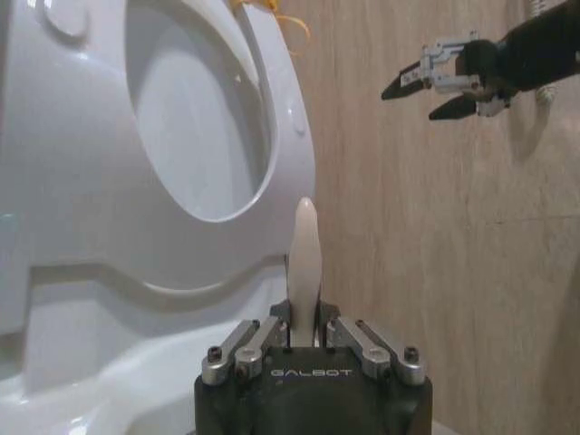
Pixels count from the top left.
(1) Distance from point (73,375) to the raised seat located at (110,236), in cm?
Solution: 10.4 cm
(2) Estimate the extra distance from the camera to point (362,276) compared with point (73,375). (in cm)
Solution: 45.5 cm
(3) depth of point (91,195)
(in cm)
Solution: 26.3 cm
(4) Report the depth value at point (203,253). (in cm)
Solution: 35.3 cm
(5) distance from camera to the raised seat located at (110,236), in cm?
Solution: 28.1 cm
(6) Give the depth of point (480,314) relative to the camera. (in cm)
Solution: 56.5 cm
